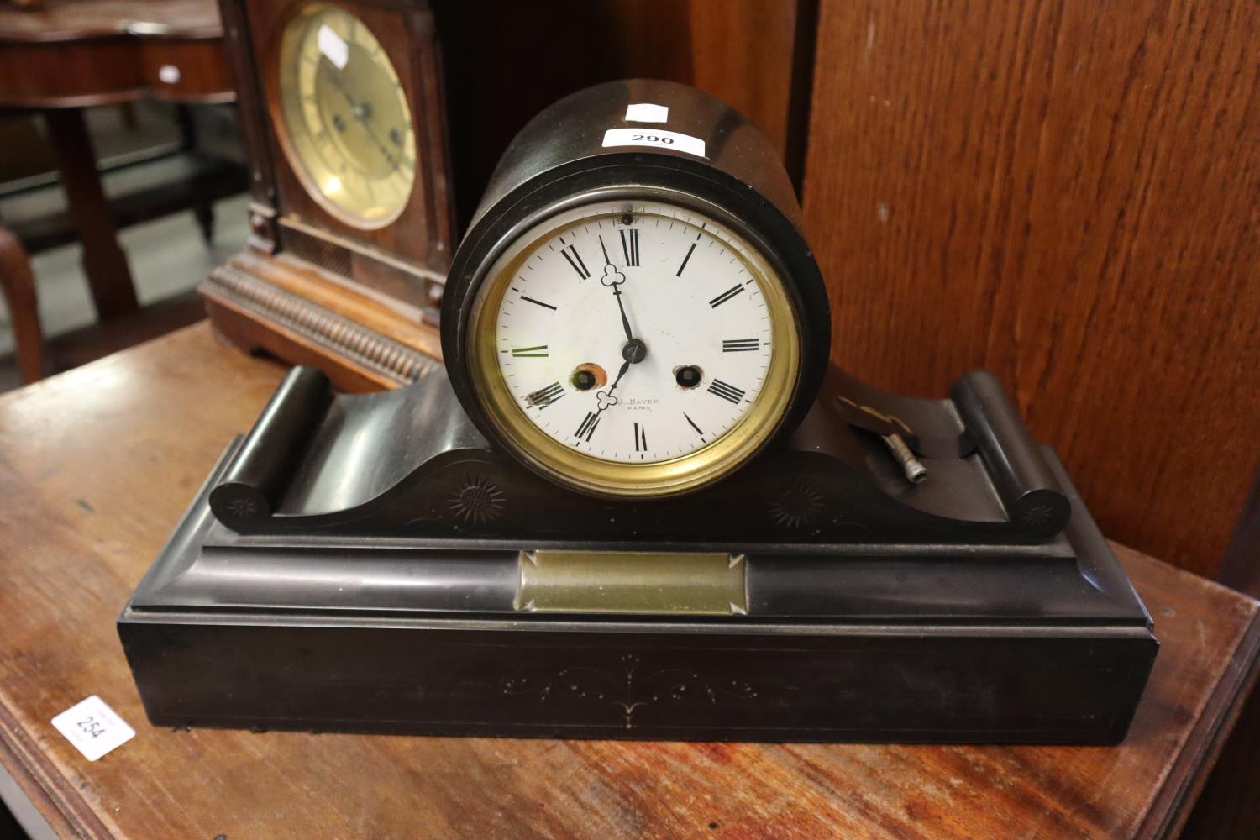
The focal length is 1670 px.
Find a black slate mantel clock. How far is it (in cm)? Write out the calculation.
Location: (640, 496)
Edge pixels: (209, 481), (1086, 511)
Size in the image = sqrt((1086 - 209)^2 + (511 - 481)^2) = 878 px
Physical size ≈ 39.2 cm
Distance = focal length * physical size / size in the image = 1670 * 39.2 / 878 = 74.6 cm
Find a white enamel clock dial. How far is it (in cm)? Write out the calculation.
Location: (637, 330)
Edge pixels: (484, 312), (786, 350)
Size in the image = sqrt((786 - 484)^2 + (350 - 312)^2) = 304 px
Physical size ≈ 12.8 cm
Distance = focal length * physical size / size in the image = 1670 * 12.8 / 304 = 70.3 cm
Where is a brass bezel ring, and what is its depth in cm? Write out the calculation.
Location: (627, 472)
Edge pixels: (469, 342), (794, 390)
Size in the image = sqrt((794 - 469)^2 + (390 - 342)^2) = 329 px
Physical size ≈ 14.0 cm
Distance = focal length * physical size / size in the image = 1670 * 14.0 / 329 = 71.1 cm
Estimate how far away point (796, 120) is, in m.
0.95
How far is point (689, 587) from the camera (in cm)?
74.3
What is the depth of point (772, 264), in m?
0.68
